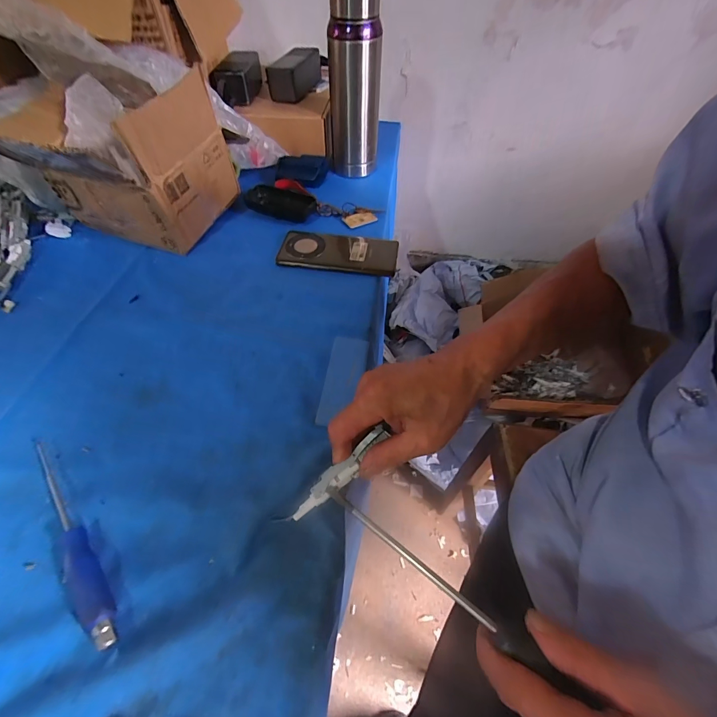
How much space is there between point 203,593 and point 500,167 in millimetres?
959

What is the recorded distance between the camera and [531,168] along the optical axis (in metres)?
0.82

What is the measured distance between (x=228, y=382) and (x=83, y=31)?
1.428 feet

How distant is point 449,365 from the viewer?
0.938ft

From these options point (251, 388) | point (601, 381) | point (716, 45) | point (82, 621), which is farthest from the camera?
point (601, 381)

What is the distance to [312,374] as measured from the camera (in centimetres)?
38.1

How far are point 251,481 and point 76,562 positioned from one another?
5.60 inches

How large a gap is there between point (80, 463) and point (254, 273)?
0.29 metres

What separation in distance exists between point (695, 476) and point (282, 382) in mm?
333

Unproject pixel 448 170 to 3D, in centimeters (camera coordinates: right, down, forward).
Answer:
(21.8, -45.8, 85.5)

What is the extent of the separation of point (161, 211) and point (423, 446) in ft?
1.41

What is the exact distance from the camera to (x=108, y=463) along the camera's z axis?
31.4 cm

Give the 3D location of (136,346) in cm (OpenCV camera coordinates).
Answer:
(-25.4, -1.4, 39.6)

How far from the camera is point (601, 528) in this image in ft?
0.91

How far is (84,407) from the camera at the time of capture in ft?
1.15

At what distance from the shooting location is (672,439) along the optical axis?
23.9cm

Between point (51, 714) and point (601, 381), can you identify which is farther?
point (601, 381)

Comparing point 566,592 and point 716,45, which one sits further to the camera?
point 716,45

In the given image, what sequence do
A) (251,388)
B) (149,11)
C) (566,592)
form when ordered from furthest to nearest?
(149,11) → (251,388) → (566,592)

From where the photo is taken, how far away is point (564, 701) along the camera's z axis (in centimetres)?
18.1

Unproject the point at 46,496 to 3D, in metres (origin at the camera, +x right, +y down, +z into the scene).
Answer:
(-0.270, 0.119, 0.299)

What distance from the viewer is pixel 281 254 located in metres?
0.48

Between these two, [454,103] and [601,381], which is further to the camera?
[601,381]
